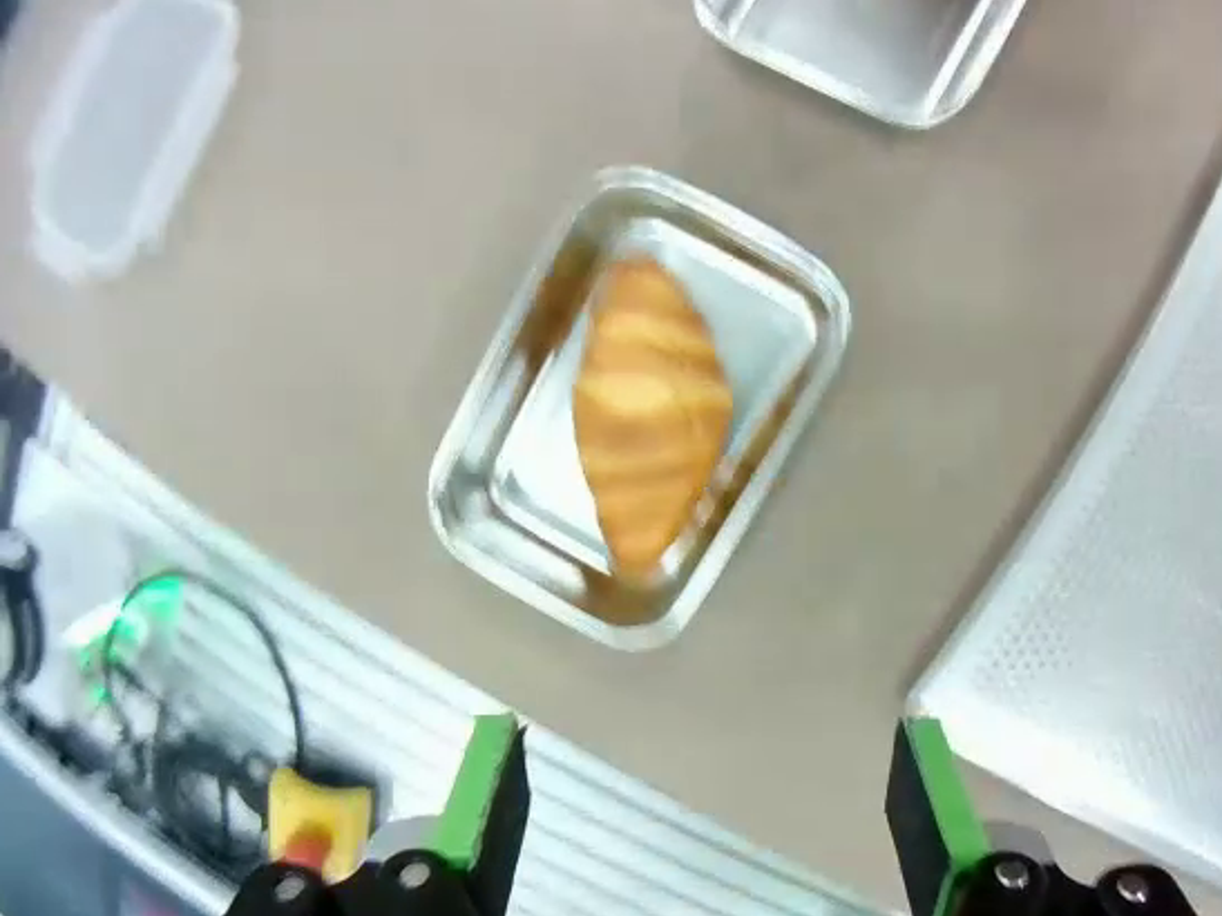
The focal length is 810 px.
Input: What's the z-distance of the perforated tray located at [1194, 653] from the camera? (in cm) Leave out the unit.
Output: 38.7
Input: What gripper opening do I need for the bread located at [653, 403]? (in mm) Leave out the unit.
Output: 71
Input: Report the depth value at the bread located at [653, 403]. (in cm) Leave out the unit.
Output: 33.3
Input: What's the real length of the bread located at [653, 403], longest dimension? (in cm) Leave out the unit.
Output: 12.5
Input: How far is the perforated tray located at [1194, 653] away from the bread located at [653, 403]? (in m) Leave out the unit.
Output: 0.319
